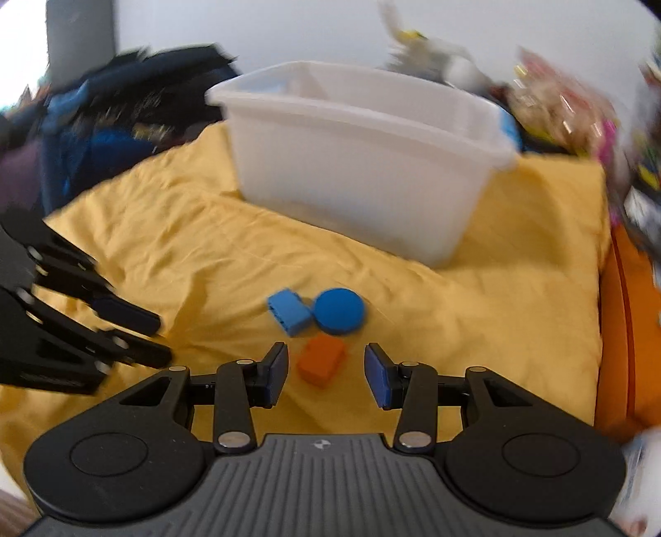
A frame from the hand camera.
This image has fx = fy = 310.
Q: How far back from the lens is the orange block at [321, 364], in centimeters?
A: 18.3
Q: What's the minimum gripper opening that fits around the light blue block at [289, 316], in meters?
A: 0.023
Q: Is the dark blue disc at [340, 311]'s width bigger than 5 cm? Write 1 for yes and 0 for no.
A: 0
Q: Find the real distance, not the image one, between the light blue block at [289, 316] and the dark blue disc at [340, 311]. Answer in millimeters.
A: 36
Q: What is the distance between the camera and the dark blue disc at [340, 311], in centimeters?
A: 21.9
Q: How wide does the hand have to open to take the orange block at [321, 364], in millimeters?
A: 26
